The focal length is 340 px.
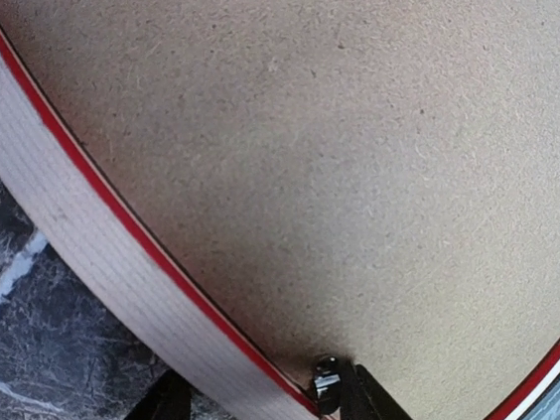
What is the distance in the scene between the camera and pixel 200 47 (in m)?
0.066

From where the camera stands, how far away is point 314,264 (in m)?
0.085

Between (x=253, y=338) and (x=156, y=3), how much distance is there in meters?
0.085

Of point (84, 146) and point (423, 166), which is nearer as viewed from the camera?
point (84, 146)

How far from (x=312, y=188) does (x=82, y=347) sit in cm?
8.1

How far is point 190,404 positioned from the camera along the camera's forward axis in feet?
0.314

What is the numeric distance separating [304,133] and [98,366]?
90 millimetres

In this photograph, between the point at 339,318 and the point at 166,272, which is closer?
the point at 166,272

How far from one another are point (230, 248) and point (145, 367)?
50mm

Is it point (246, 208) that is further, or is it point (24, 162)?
point (246, 208)

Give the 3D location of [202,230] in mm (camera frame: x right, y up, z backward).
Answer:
(-18, -5, -76)

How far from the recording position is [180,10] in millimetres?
63

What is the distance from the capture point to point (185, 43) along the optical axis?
2.56 inches

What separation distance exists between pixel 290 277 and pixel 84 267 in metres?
0.049

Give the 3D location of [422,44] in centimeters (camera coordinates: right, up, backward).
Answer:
(3.8, 4.3, -7.7)

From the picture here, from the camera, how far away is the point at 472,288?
10.3 centimetres

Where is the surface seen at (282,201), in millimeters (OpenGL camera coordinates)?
(1, 2, -79)

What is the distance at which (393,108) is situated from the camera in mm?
80

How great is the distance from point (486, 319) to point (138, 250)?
0.122 metres

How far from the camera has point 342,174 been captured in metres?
0.081

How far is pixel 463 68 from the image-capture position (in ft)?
0.269
